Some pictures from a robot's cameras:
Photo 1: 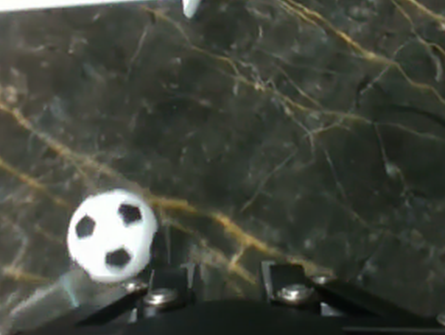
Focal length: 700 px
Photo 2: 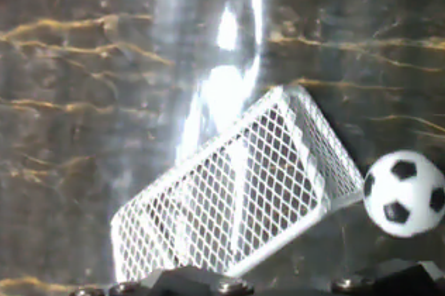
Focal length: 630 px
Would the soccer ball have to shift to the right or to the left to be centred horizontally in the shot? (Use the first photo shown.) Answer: Right
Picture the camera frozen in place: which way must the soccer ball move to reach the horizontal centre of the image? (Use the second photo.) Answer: Left
